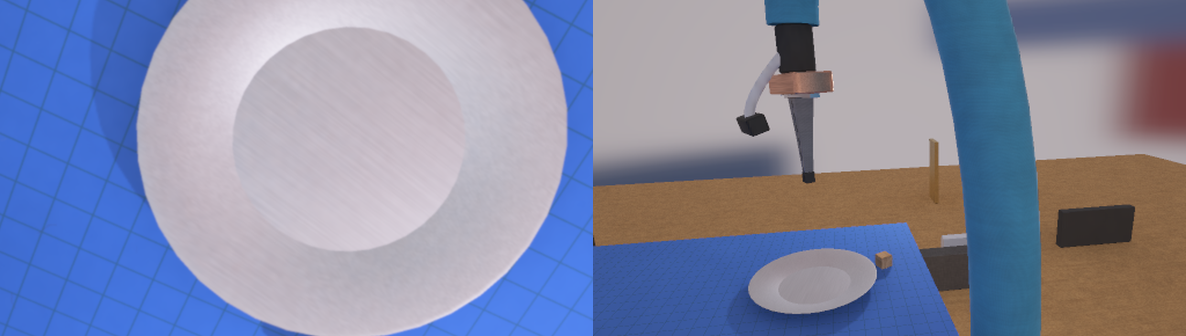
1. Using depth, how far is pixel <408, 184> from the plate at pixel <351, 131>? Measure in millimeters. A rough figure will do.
approximately 42 mm
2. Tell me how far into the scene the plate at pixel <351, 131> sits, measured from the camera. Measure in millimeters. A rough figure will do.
approximately 271 mm
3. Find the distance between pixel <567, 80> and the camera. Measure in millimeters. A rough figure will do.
approximately 264 mm
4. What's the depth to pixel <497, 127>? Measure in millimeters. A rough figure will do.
approximately 263 mm
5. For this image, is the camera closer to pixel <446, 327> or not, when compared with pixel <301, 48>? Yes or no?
no
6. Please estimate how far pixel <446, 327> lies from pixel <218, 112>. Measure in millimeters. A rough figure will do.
approximately 179 mm
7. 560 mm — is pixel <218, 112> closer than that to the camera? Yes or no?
yes
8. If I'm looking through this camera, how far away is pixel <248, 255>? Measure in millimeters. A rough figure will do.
approximately 286 mm
